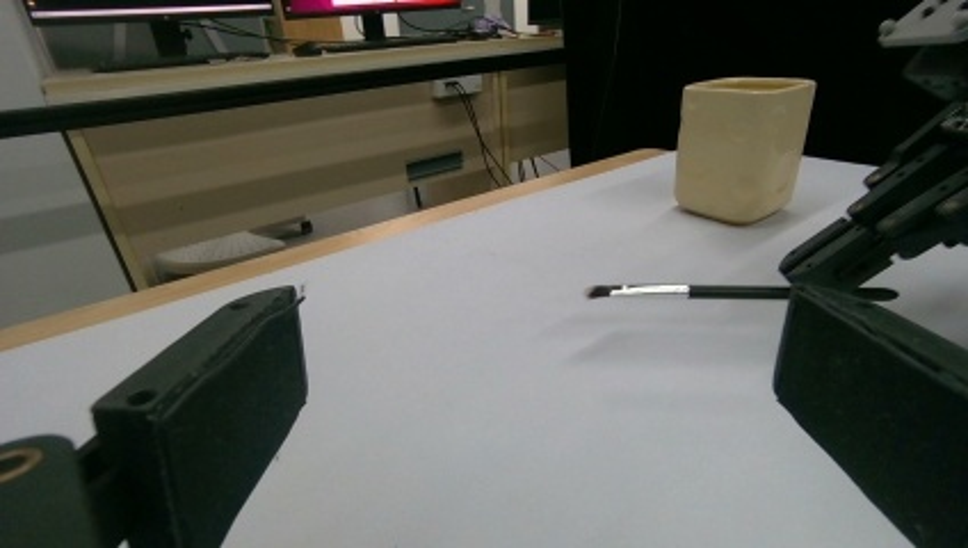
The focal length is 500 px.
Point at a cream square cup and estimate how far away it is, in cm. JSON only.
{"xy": [745, 124], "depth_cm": 38.2}
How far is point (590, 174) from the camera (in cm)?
66.2
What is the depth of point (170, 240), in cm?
127.1
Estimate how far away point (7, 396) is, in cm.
27.7
